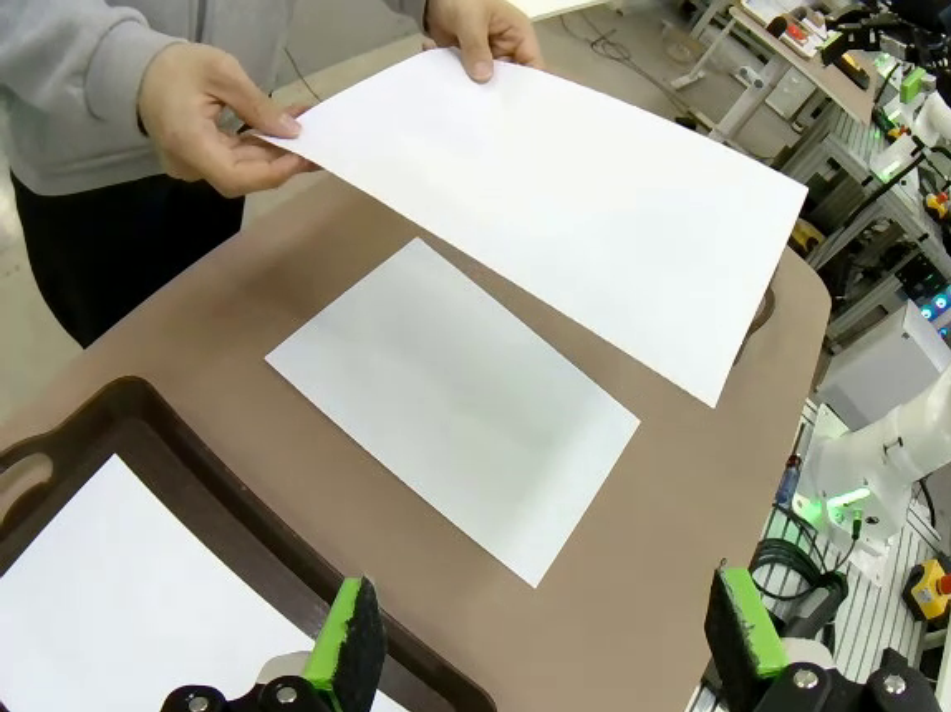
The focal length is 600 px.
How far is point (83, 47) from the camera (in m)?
0.28
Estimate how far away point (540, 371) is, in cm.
57.8
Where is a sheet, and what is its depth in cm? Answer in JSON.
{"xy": [620, 216], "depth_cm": 33.2}
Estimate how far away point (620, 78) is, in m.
2.88
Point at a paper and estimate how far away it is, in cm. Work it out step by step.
Location: (494, 429)
Endpoints: (337, 298), (587, 506)
Apparent size = sqrt((587 - 337)**2 + (506 - 298)**2) = 325 px
True size ~ 29.4 cm
Depth = focal length * true size / apparent size = 600 * 29.4 / 325 = 54.3 cm
